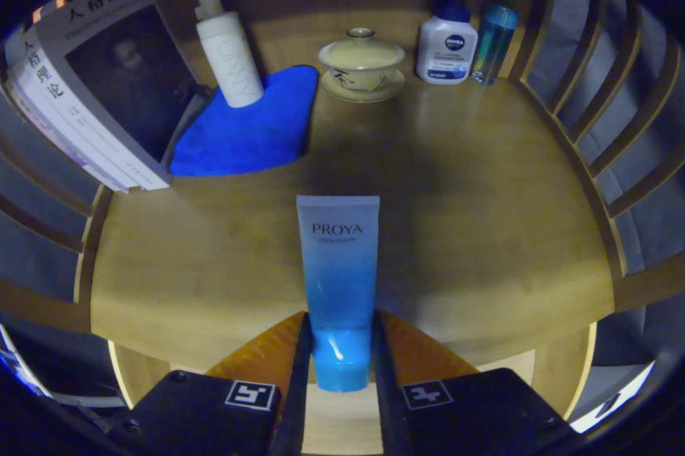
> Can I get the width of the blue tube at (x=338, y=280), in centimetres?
That'd be about 3.3 centimetres.
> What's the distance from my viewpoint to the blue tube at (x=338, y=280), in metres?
The camera is 0.117 metres from the blue tube at (x=338, y=280).
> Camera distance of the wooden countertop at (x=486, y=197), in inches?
7.6 inches, roughly.
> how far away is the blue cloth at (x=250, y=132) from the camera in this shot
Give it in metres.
It's roughly 0.223 metres from the lens.
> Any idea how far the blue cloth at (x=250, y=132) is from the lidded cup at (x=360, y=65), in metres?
~0.120 metres
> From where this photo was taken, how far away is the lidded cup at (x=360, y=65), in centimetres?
19.8 centimetres.
